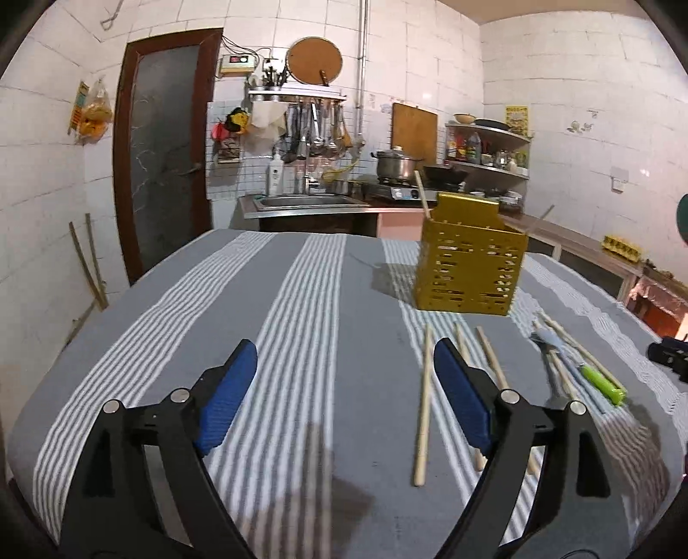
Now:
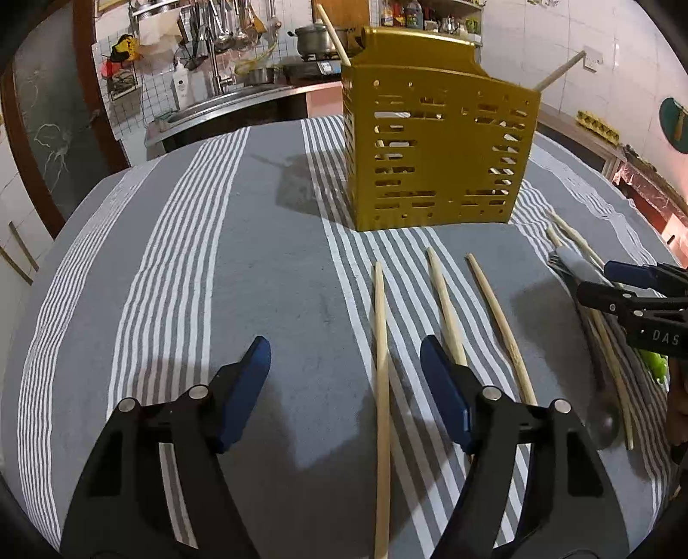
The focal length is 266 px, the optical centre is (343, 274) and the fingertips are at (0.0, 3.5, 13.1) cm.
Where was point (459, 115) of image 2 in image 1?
[480, 250]
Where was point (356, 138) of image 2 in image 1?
[428, 259]
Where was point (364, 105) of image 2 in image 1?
[435, 243]
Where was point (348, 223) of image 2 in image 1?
[413, 305]
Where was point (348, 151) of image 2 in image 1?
[420, 265]
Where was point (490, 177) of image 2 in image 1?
[496, 286]
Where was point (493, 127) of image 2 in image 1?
[498, 257]
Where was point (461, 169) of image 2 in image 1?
[478, 280]
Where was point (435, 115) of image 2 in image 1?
[468, 250]
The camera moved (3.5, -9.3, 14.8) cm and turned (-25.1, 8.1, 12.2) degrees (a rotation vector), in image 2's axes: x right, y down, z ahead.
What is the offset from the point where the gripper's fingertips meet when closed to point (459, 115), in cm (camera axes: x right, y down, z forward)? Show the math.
Match in image 1: (480, 250)
Lens distortion: noticeable, but triangulation still works here
With the camera's turn undone = (480, 250) rotated by (25.1, -8.1, -12.2) degrees = (432, 96)
Disparity in x = 432 - 459 = -27 px
Pixels from centre = 432 - 343 = 89 px
Depth = (focal length * move right - pixels from centre * move ahead) / disparity = (266 * 3.5 - 89 * 14.8) / (-27) = (931 - 1317.2) / (-27) = -386.2 / (-27) = 14.3 cm
Right of the camera ~ 7.8 cm
Down from the camera ~ -10.7 cm
Offset = (right, down, depth) - fingertips = (7.8, -10.7, 14.3) - (0.0, 3.5, 13.1) = (7.8, -14.2, 1.2) cm
Between the fingers? no
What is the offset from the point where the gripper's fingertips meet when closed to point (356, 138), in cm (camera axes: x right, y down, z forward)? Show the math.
Match in image 1: (428, 259)
Lens distortion: too large to triangulate
Estimated depth ~ 15.6 cm
Right of the camera ~ 0.8 cm
Down from the camera ~ -8.8 cm
Offset = (right, down, depth) - fingertips = (0.8, -8.8, 15.6) - (0.0, 3.5, 13.1) = (0.8, -12.3, 2.5) cm
Between the fingers? no
